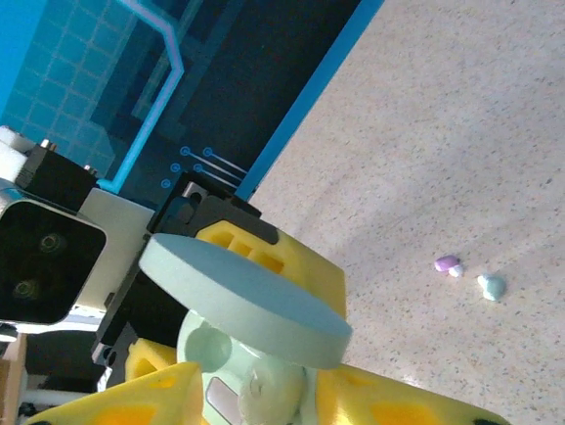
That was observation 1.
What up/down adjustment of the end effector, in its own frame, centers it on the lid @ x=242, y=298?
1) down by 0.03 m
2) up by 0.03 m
2
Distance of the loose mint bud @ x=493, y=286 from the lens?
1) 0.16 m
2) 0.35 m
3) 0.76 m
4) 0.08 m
2
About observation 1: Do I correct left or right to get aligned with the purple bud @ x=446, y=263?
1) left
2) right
2
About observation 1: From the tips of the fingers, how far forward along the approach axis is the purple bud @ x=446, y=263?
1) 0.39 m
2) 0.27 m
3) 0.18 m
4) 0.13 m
2
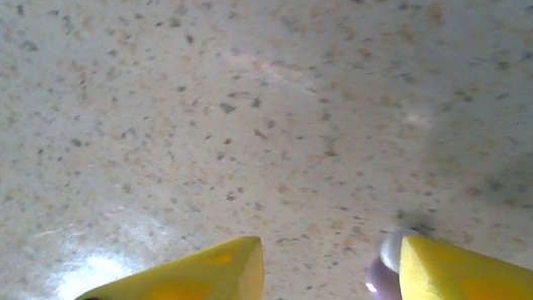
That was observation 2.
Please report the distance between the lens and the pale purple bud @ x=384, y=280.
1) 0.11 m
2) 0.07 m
1
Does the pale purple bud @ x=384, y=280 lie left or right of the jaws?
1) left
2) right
2
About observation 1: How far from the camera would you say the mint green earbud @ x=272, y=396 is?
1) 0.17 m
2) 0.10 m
2
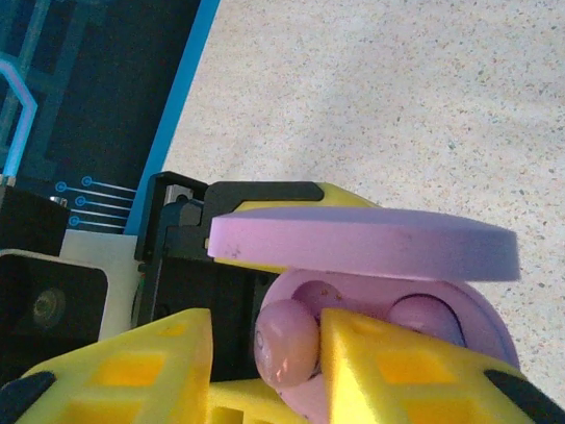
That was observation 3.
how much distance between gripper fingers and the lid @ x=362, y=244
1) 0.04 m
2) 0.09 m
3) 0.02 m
1
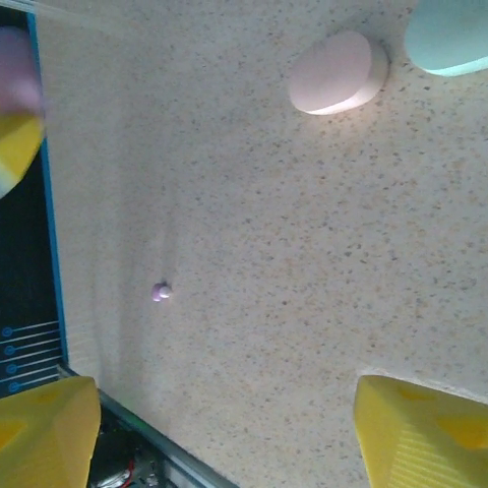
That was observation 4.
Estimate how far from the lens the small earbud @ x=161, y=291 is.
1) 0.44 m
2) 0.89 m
1
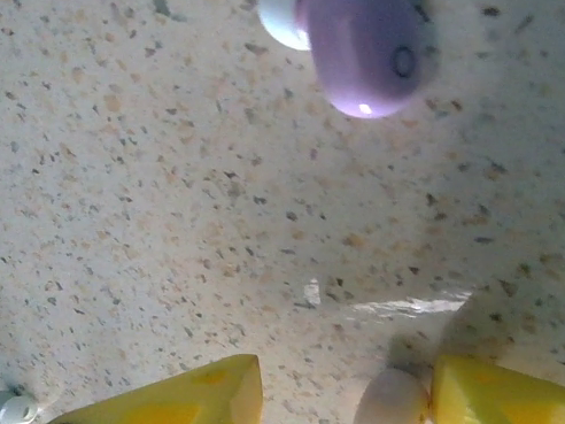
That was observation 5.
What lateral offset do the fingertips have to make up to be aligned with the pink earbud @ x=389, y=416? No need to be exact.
Right by 0.01 m.
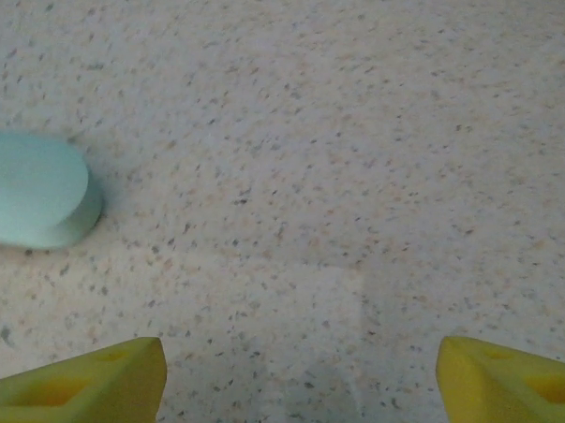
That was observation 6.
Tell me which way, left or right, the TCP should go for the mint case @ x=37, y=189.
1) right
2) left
2
